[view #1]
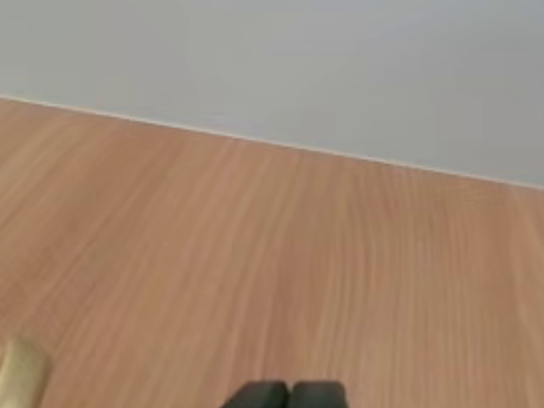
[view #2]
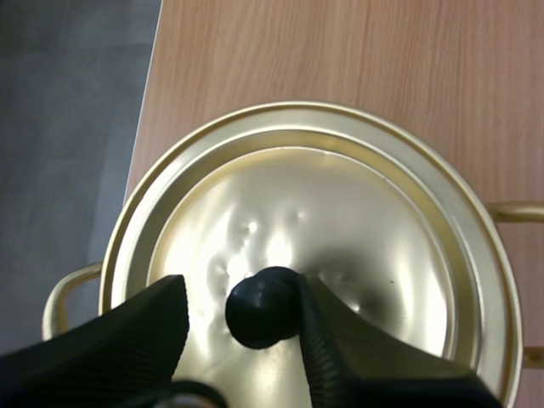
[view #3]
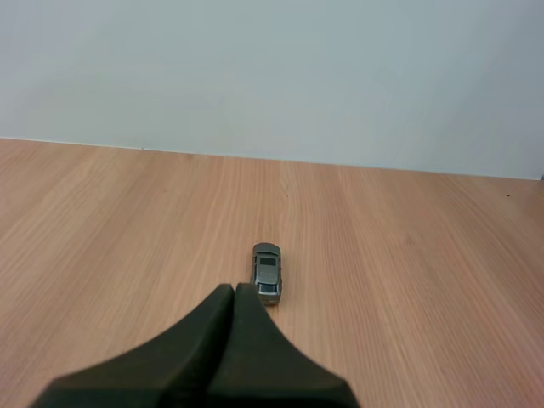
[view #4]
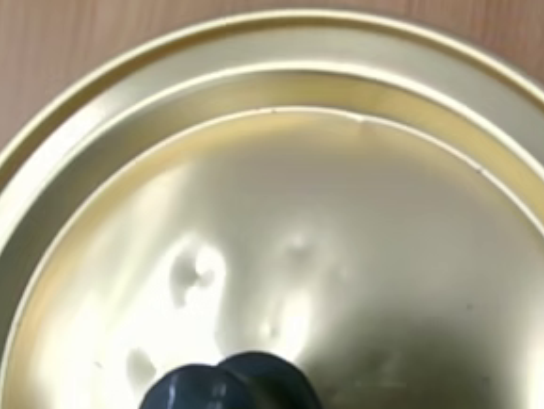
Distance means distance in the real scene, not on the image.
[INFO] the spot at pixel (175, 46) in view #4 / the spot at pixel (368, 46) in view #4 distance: 40 millimetres
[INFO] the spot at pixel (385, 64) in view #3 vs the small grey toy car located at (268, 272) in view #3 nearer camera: the small grey toy car located at (268, 272) in view #3
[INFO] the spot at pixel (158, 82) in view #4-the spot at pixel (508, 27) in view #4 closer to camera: the spot at pixel (158, 82) in view #4
